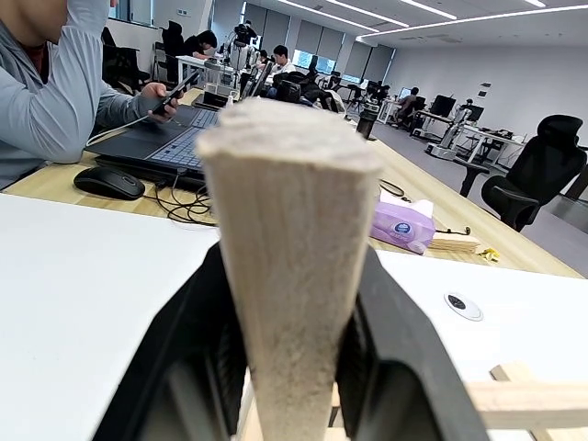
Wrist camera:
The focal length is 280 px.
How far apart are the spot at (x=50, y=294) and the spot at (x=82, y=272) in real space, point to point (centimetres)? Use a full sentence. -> distance from the spot at (x=50, y=294) to the spot at (x=82, y=272) is roughly 4.2 centimeters
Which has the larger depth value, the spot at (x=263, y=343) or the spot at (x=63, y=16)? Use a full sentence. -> Of the spot at (x=263, y=343) and the spot at (x=63, y=16), the more remote from the camera is the spot at (x=63, y=16).
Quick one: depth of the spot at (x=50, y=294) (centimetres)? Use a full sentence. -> The camera is separated from the spot at (x=50, y=294) by 29.9 centimeters.
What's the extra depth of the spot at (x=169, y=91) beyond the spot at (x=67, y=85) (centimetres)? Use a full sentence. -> The offset in depth of the spot at (x=169, y=91) relative to the spot at (x=67, y=85) is 28.0 centimeters.
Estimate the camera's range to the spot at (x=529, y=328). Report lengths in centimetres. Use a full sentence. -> The distance between the lens and the spot at (x=529, y=328) is 44.4 centimeters.
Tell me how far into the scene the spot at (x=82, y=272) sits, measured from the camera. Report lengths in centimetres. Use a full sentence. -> The z-distance from the camera to the spot at (x=82, y=272) is 33.6 centimeters.
